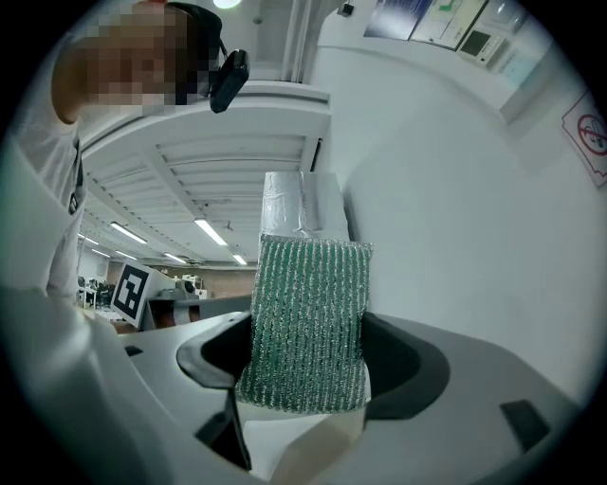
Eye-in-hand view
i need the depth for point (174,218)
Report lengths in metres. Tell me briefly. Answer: Looking through the camera, point (174,218) is about 2.218 metres away.
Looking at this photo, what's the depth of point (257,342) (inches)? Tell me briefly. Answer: Looking through the camera, point (257,342) is about 2.8 inches away.
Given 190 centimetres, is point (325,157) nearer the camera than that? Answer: yes
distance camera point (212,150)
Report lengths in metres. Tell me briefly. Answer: The z-distance from the camera to point (212,150) is 1.272 metres.
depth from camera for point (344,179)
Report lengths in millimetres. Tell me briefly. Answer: From the lens, point (344,179) is about 748 millimetres away.
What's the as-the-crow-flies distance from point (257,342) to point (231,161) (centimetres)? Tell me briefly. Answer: Measured point to point, point (257,342) and point (231,161) are 192.9 centimetres apart.
